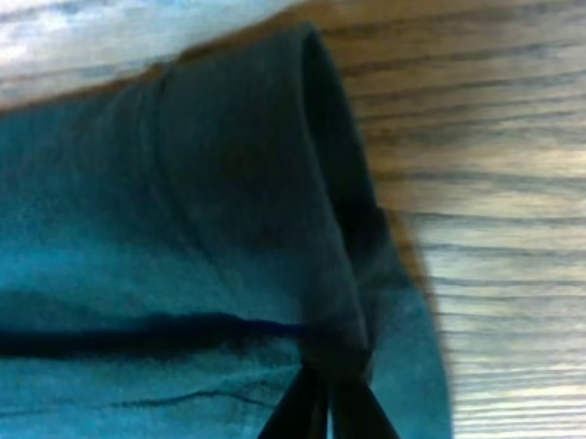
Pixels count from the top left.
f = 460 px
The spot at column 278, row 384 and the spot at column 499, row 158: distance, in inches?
About 3.0 in apart.
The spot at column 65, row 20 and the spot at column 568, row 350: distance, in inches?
About 5.1 in apart.
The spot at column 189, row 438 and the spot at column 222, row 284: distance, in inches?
About 2.5 in apart.
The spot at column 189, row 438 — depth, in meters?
Around 0.134 m.
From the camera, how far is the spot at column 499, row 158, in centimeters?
Roughly 8.1 cm from the viewpoint.
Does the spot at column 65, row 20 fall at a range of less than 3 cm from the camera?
no
